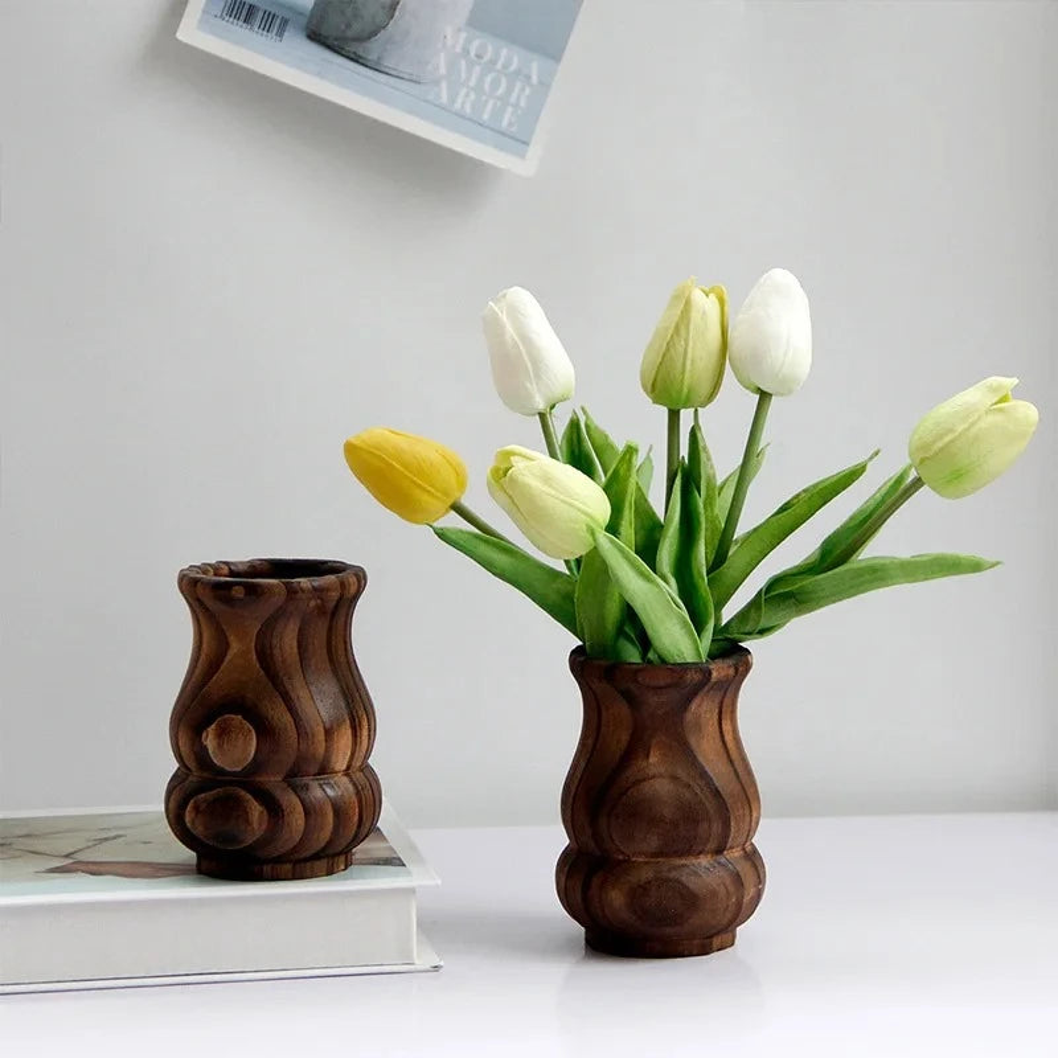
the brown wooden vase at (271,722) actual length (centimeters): 14
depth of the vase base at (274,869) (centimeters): 111
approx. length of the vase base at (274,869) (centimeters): 7
